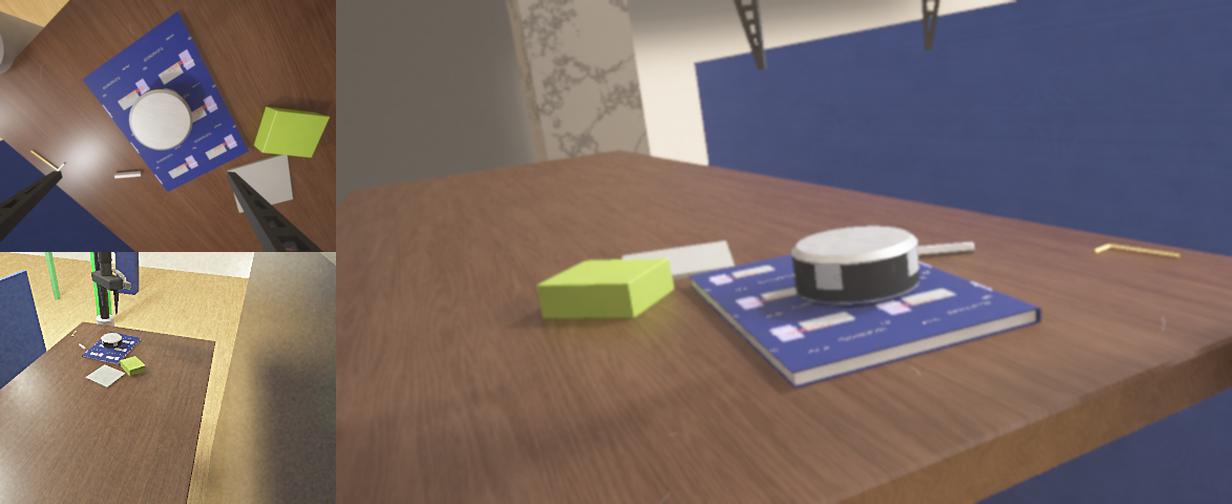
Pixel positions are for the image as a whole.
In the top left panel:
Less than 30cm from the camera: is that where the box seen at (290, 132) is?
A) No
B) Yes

B

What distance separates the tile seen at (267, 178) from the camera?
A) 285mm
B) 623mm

A

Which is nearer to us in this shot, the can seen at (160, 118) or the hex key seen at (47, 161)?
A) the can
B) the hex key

A

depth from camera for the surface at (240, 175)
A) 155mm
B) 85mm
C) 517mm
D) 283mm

D

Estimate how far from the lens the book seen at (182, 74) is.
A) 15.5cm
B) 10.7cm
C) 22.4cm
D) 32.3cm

C

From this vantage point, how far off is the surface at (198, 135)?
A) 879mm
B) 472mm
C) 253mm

C

